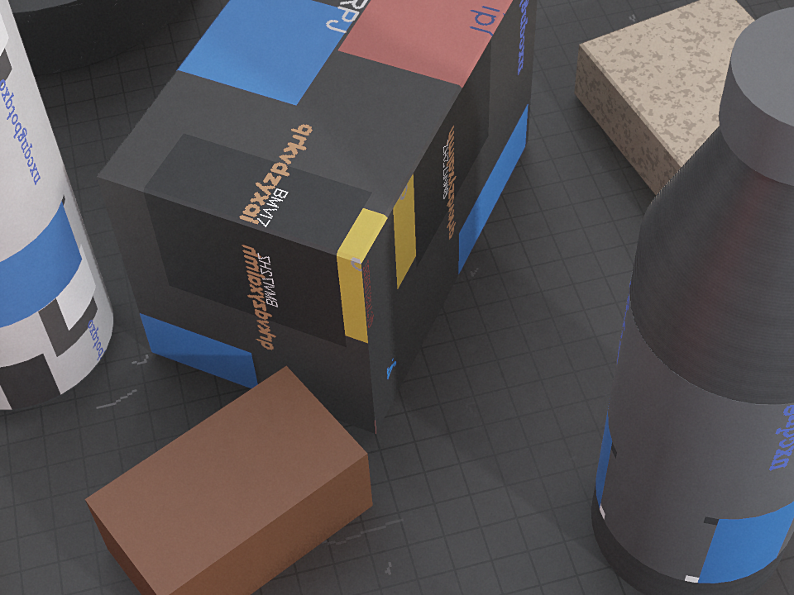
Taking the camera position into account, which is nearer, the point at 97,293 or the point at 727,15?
the point at 97,293

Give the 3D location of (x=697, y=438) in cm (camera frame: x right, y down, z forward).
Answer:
(6.1, 2.8, 27.2)

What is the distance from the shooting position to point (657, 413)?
0.906 ft

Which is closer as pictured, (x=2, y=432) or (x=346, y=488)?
(x=346, y=488)

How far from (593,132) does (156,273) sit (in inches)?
6.16

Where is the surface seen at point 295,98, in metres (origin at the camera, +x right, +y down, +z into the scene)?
(-0.025, -0.050, 0.336)

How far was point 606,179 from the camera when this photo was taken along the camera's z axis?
41.7 centimetres

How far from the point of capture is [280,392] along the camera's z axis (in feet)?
1.122

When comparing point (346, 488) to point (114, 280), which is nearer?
point (346, 488)

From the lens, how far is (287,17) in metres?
0.354

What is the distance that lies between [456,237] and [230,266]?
3.05 inches

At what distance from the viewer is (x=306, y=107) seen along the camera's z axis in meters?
0.333

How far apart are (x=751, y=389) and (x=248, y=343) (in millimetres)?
147

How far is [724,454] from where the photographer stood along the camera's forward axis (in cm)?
27.3

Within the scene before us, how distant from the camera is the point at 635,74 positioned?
1.352 feet

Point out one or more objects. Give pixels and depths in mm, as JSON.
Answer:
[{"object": "box", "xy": [320, 186], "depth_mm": 318}]

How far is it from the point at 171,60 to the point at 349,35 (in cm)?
12.5

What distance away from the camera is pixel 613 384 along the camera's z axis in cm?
30.1
